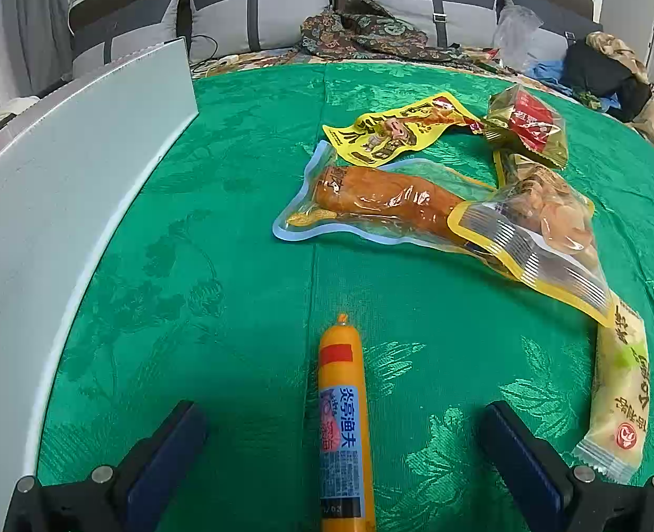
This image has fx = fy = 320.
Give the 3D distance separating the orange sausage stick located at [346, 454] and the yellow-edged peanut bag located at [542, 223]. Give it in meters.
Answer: 0.138 meters
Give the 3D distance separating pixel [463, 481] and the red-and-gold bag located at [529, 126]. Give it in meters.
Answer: 0.236 meters
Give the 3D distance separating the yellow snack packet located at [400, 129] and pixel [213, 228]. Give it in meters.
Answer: 0.158 meters
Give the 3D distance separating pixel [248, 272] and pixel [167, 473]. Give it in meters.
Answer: 0.100 meters
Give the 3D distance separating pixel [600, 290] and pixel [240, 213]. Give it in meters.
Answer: 0.199 meters
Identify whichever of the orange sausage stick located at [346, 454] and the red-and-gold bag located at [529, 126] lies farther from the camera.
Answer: the red-and-gold bag
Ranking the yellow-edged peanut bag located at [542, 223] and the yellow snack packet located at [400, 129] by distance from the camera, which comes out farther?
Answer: the yellow snack packet
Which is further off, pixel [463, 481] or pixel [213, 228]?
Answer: pixel [213, 228]
